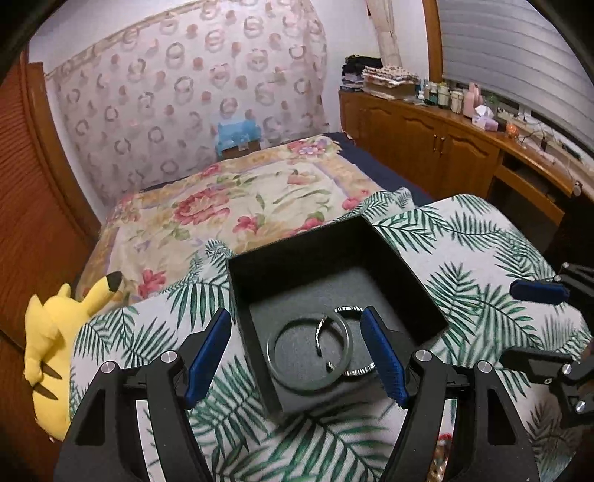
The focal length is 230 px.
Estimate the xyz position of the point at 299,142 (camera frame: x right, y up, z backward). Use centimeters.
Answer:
(1.2, 65.2, -124.7)

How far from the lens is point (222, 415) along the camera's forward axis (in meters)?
0.144

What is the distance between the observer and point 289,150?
1.189 metres

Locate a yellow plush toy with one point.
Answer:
[55, 333]

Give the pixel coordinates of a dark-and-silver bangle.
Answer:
[347, 309]

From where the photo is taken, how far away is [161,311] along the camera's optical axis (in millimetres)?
219

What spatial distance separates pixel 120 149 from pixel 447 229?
6.935 feet

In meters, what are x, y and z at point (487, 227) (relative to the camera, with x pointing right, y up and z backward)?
(0.279, 0.037, -0.248)

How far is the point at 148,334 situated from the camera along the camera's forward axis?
200mm

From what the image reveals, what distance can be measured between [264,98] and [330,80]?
62.9 centimetres

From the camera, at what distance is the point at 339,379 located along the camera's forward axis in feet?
0.514

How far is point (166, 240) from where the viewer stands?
2.538 feet

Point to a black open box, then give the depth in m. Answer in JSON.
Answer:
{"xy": [400, 266], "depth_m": 0.165}

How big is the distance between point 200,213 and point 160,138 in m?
1.168

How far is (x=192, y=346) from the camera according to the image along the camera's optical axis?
8.3 cm

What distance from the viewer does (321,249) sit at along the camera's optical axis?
20.8 cm

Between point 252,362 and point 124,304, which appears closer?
point 252,362

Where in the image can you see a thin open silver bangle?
[318,333]

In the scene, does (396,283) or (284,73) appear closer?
(396,283)

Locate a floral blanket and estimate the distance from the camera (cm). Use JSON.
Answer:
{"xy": [222, 207], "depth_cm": 87.9}

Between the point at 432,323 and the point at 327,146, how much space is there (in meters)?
1.224

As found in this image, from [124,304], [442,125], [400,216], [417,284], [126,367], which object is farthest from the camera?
[442,125]

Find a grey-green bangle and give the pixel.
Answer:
(276, 365)
